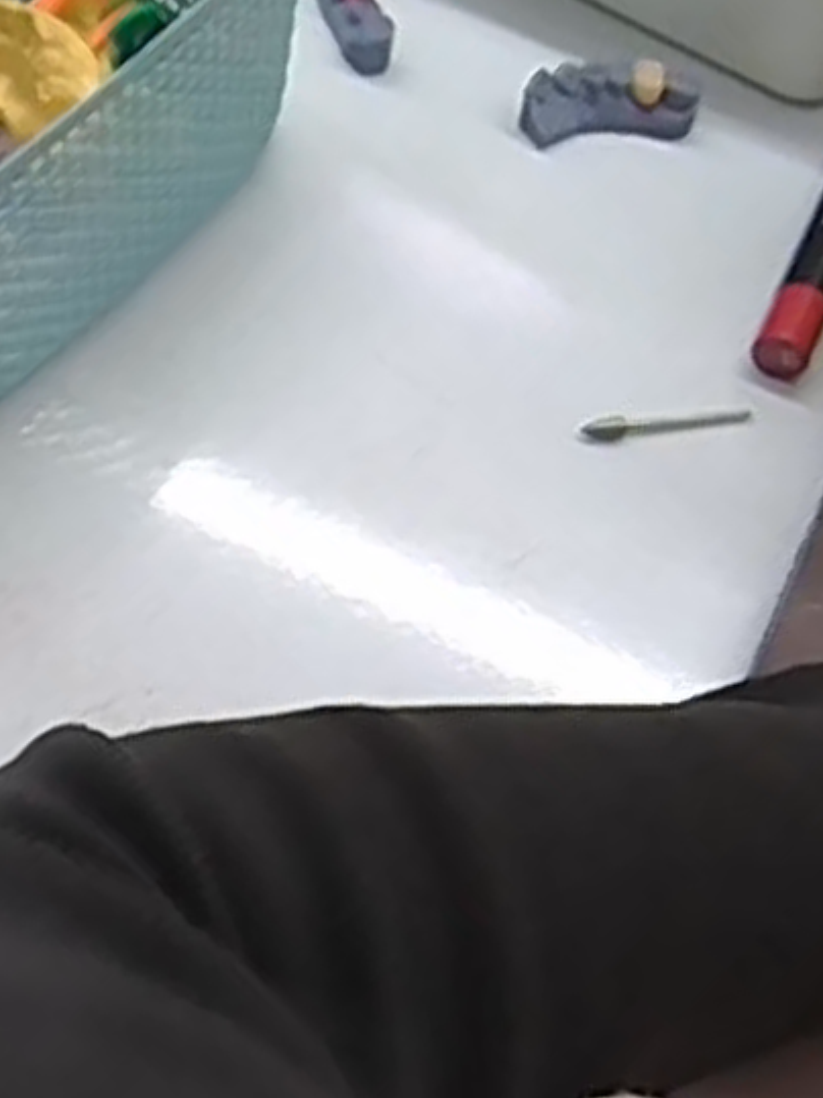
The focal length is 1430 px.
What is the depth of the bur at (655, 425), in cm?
37.4
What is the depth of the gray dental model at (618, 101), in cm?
41.2
